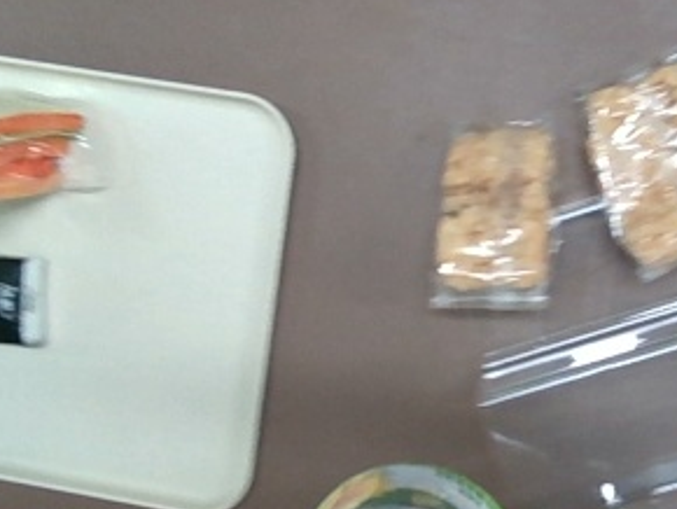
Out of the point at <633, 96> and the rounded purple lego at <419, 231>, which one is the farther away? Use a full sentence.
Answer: I don't see the rounded purple lego anywhere in the frame.
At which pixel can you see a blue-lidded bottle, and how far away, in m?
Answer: I can't find the blue-lidded bottle in this picture.
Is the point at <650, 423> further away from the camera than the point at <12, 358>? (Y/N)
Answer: N
